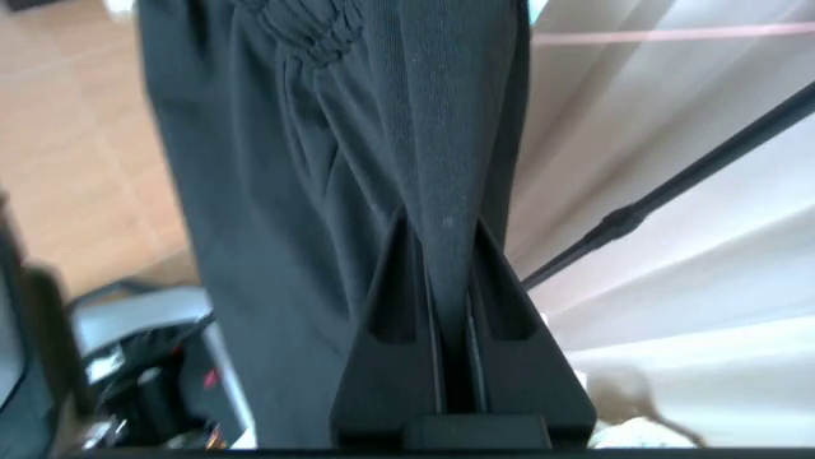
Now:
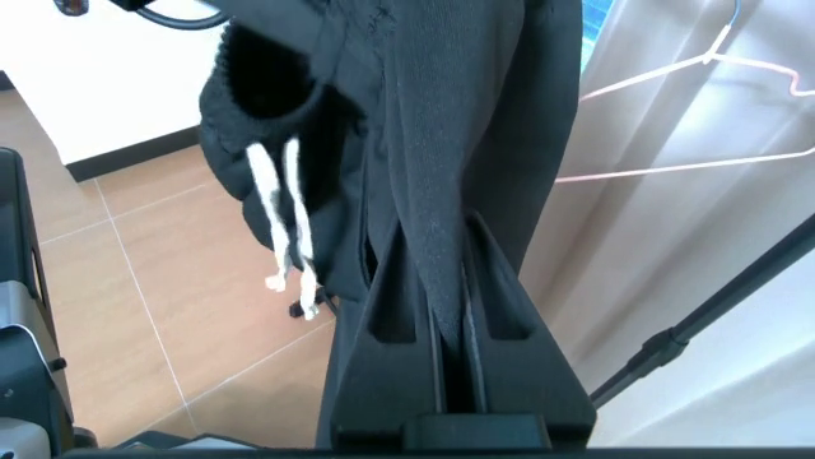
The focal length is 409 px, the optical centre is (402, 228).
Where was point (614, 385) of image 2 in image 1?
[569, 255]
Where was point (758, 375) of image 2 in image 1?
[702, 256]
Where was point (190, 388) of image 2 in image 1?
[166, 242]
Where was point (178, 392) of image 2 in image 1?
[157, 244]
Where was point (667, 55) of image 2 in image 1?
out of view
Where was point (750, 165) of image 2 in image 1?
[759, 36]
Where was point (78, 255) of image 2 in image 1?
[29, 100]
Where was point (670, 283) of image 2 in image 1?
[644, 165]
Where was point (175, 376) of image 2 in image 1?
[150, 230]
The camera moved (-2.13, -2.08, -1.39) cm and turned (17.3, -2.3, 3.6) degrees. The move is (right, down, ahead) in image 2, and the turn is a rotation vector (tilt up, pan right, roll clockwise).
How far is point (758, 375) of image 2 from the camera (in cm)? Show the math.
In image 1: (702, 256)
Lens distortion: too large to triangulate
Depth by eye ≈ 62.9 cm
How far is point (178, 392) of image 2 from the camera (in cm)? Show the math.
In image 1: (157, 244)
Lens distortion: small
Without the rotation = (157, 244) rotated by (-17.3, 2.3, -3.6) degrees = (169, 387)
Shift in x = 169 - 178 = -9 px, too small to triangulate
Depth by eye ≈ 112.4 cm
